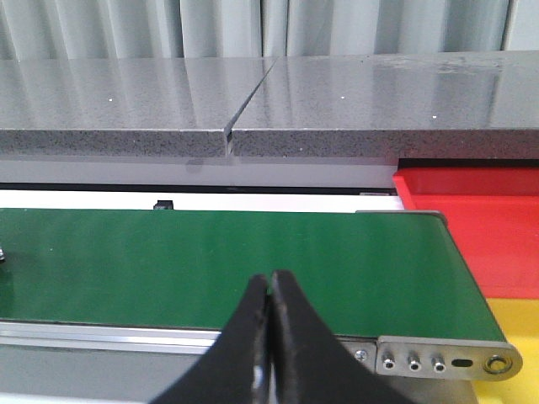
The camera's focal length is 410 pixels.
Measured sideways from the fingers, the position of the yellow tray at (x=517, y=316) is 194 mm to the right.
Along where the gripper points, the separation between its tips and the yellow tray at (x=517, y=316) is 179 mm.
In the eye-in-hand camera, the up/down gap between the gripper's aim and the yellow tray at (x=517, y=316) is 137 mm down.
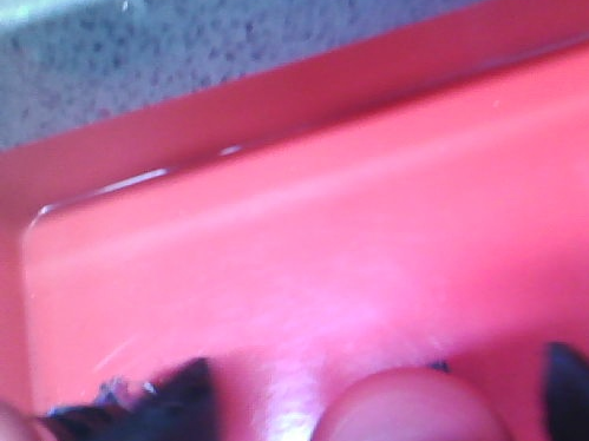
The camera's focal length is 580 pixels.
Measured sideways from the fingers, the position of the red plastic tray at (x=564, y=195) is 56 mm to the right.
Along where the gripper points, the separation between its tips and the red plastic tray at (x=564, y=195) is 78 mm.
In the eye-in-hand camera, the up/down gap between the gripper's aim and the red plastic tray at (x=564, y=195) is 19 mm up.
